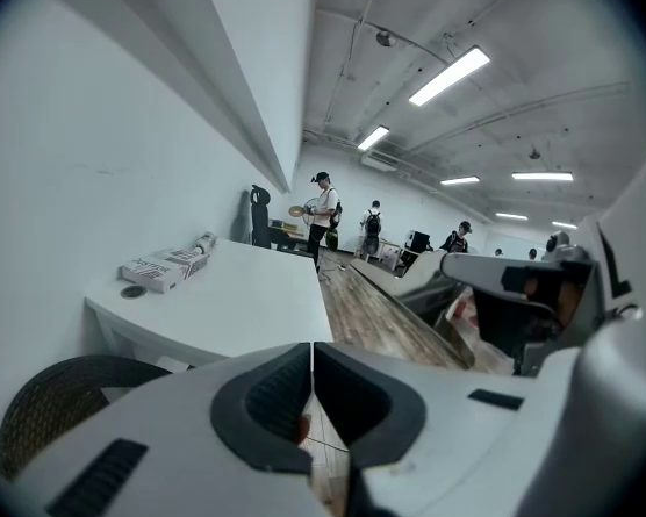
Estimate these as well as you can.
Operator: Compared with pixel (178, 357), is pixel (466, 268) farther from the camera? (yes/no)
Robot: no
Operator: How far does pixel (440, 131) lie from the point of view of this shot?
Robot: 9.3 ft
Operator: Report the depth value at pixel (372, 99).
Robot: 8.0 ft
